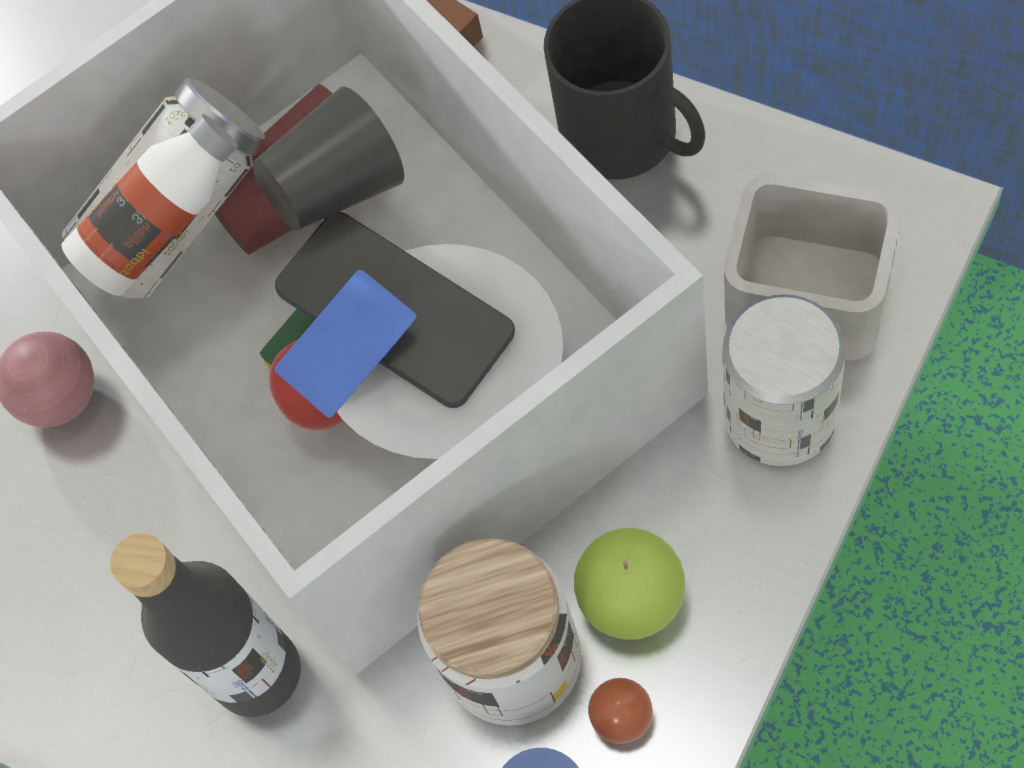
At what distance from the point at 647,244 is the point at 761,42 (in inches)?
31.37

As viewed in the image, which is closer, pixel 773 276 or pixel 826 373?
pixel 826 373

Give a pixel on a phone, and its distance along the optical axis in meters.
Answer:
(441, 307), 1.067 meters

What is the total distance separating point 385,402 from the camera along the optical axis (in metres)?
1.055

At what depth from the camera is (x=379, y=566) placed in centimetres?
95.6

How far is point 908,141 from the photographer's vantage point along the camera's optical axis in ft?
5.662

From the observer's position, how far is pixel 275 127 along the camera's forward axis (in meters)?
1.155

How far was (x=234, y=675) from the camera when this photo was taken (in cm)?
97.4

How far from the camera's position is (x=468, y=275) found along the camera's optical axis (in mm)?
1088

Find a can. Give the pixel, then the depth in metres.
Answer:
(782, 379), 0.987 metres

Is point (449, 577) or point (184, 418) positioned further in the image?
point (184, 418)

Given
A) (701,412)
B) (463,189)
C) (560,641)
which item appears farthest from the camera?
(463,189)

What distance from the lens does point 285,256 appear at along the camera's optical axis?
1192mm

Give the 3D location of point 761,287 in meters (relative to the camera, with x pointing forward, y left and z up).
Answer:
(1.056, -0.160, 0.062)

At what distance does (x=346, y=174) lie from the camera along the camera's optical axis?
3.461 ft

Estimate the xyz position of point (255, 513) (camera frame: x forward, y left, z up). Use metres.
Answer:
(1.112, 0.174, -0.088)

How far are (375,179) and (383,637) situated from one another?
29.5cm

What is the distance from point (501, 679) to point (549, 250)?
350 millimetres

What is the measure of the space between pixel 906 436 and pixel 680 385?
0.780 m
